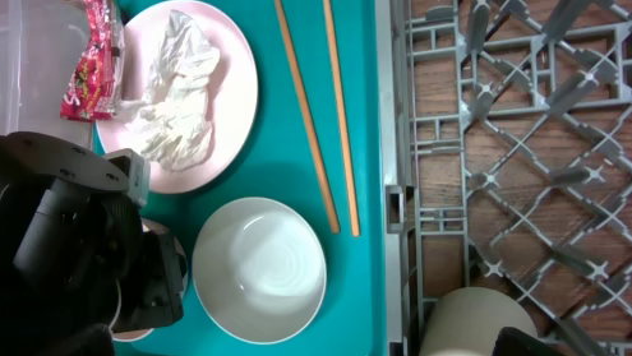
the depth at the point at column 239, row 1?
Estimated at 397 mm.
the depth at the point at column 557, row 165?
Estimated at 306 mm.
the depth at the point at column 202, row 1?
Estimated at 384 mm.
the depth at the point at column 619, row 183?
Estimated at 291 mm.
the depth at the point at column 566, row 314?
Estimated at 298 mm.
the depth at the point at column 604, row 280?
Estimated at 288 mm.
